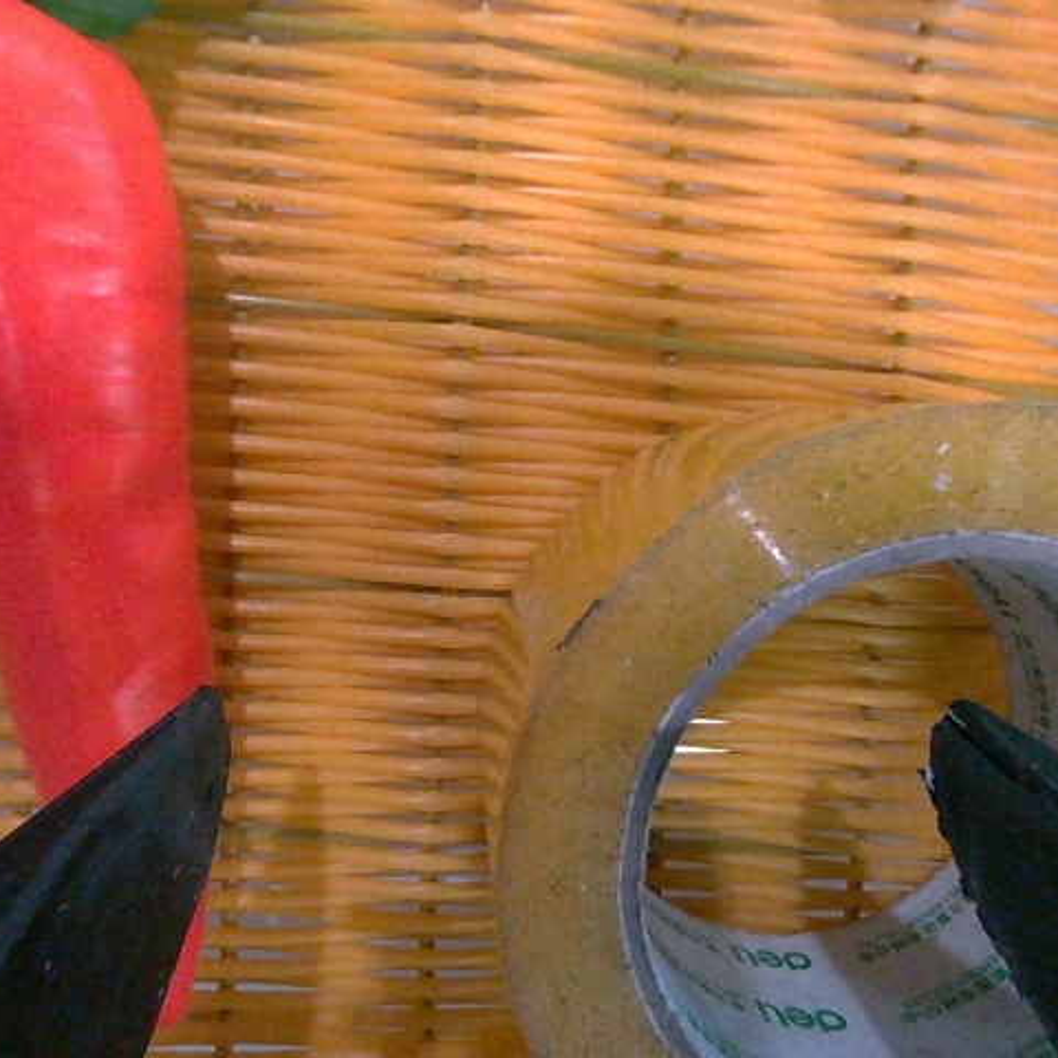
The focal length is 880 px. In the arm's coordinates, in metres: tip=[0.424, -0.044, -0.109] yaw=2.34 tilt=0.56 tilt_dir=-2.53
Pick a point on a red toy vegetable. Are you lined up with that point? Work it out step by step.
Red toy vegetable: pixel (20, 397)
Where the gripper would land: (569, 726)
Gap right in the image ≈ -0.067 m
Gap up in the image ≈ 0.037 m
Image right, in the arm's axes = (cos(yaw), sin(yaw)) = (cos(2.34), sin(2.34)) = (-0.696, 0.718)
Image up, in the arm's axes = (-sin(yaw), cos(yaw)) = (-0.718, -0.696)
Move = gap right × image right + gap up × image up = -0.067 × (-0.696, 0.718) + 0.037 × (-0.718, -0.696) = (0.020, -0.074) m
Goal = tip + move = (0.424, -0.044) + (0.020, -0.074) = (0.444, -0.118) m
Distance to move = √(0.020² + (-0.074)²) = 0.077 m
Lined up (within 0.02 m)? 0.077 ≥ 0.02, so no
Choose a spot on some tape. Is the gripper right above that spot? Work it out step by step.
Tape: pixel (781, 508)
Where the gripper would land: (569, 726)
Gap right in the image ≈ 0.020 m
Gap up in the image ≈ 0.025 m
Image right, in the arm's axes = (cos(yaw), sin(yaw)) = (cos(2.34), sin(2.34)) = (-0.696, 0.718)
Image up, in the arm's axes = (-sin(yaw), cos(yaw)) = (-0.718, -0.696)
Move = gap right × image right + gap up × image up = 0.020 × (-0.696, 0.718) + 0.025 × (-0.718, -0.696) = (-0.032, -0.003) m
Goal = tip + move = (0.424, -0.044) + (-0.032, -0.003) = (0.392, -0.047) m
Distance to move = √((-0.032)² + (-0.003)²) = 0.032 m
Lined up (within 0.02 m)? 0.032 ≥ 0.02, so no
